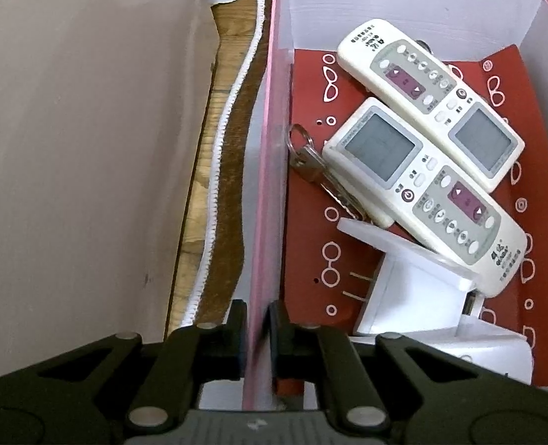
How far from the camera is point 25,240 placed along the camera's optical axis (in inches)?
4.24

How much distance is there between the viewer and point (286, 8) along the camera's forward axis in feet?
0.74

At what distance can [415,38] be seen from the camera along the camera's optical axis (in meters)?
0.25

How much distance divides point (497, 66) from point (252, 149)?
211 millimetres

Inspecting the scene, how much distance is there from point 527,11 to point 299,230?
0.803 ft

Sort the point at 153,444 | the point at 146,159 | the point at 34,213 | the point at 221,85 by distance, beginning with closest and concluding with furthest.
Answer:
the point at 153,444
the point at 34,213
the point at 146,159
the point at 221,85

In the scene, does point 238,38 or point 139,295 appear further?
point 238,38

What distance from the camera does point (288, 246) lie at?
228 millimetres

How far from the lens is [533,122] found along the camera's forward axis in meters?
0.22

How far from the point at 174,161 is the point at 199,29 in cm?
11.3

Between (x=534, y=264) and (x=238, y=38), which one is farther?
(x=238, y=38)

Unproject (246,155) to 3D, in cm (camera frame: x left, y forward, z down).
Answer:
(2.0, 26.6, -4.8)

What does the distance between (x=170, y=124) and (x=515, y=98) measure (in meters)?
0.25

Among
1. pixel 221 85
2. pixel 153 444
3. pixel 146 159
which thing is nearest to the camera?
pixel 153 444

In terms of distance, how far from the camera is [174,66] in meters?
0.22

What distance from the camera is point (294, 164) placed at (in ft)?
0.77

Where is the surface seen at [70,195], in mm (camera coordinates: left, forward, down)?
(81, 133, -11)

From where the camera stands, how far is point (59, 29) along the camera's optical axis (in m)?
0.11

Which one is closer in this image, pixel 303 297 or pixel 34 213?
pixel 34 213

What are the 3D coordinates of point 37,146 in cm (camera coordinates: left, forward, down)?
(8.3, 11.0, -2.7)

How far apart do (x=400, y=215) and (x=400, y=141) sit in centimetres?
4.5

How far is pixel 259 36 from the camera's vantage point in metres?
0.31

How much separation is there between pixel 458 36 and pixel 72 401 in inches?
12.46
